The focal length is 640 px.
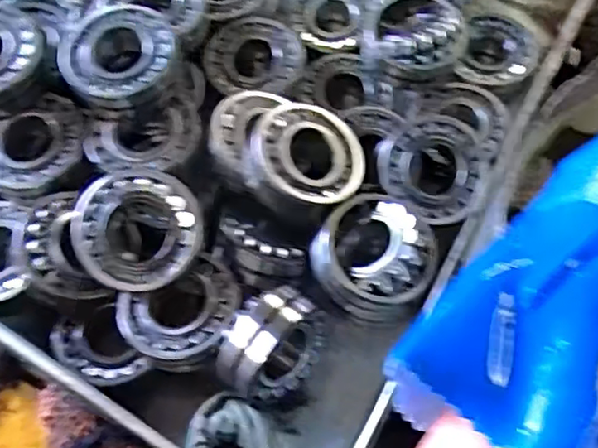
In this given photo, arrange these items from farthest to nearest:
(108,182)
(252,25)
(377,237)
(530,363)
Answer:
1. (252,25)
2. (377,237)
3. (108,182)
4. (530,363)

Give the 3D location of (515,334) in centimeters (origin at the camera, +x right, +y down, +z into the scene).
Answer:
(8.6, 4.4, 25.4)

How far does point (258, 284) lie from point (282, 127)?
16.0cm

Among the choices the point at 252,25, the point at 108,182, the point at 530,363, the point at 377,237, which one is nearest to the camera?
the point at 530,363

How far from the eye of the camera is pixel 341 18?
0.81 meters

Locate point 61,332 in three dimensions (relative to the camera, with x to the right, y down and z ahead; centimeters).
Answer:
(-23.4, 10.7, 63.1)

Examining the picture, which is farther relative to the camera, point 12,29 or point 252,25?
point 252,25

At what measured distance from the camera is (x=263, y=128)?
2.029ft

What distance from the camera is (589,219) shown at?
26.8 cm

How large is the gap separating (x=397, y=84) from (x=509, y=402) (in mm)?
563

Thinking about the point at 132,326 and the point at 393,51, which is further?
the point at 393,51

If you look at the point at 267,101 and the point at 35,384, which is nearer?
the point at 267,101

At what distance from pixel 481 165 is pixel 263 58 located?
0.28 meters

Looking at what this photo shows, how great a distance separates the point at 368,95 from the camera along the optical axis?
2.469 ft

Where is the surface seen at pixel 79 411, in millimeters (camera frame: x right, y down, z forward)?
(-236, 202, 691)

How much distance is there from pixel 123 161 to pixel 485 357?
464 millimetres

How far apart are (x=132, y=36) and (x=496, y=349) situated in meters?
0.51

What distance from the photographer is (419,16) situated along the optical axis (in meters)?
0.74

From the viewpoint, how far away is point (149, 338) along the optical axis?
59.8 cm

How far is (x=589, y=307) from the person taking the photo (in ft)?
0.83

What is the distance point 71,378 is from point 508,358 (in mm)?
431

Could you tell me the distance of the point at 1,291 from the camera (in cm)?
60.8

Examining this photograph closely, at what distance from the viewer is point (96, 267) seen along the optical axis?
0.58m
